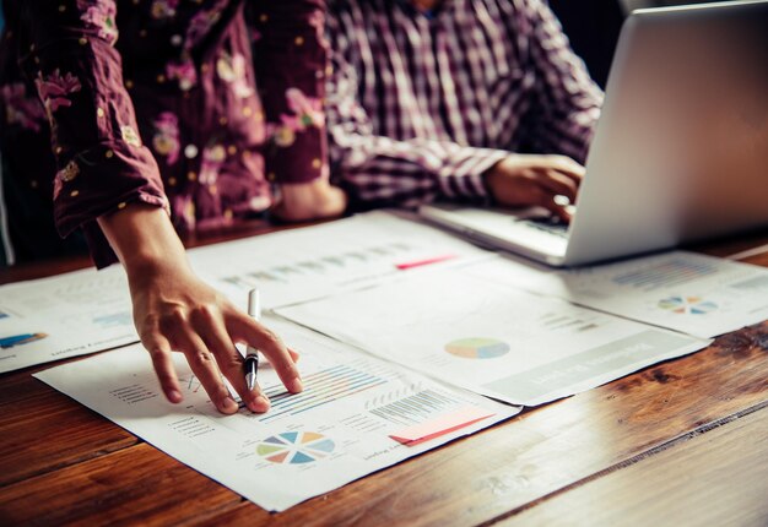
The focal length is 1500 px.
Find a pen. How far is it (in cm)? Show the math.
Pixel: (250, 349)
Opposite edges: (250, 389), (254, 289)
Span in pixels = √((254 - 250)² + (389 - 289)²) = 100 px
Physical span ≈ 7.7 cm
Depth = focal length × physical span / span in pixels = 1500 × 7.7 / 100 = 115.5 cm
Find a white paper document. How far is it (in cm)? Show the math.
Pixel: (293, 428)
Opposite edges: (39, 376), (514, 413)
Span in pixels = √((514 - 39)² + (413 - 376)²) = 476 px
Physical span ≈ 35.2 cm
Depth = focal length × physical span / span in pixels = 1500 × 35.2 / 476 = 110.9 cm
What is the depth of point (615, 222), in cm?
146.6
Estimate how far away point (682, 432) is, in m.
1.08
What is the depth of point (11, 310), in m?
1.37
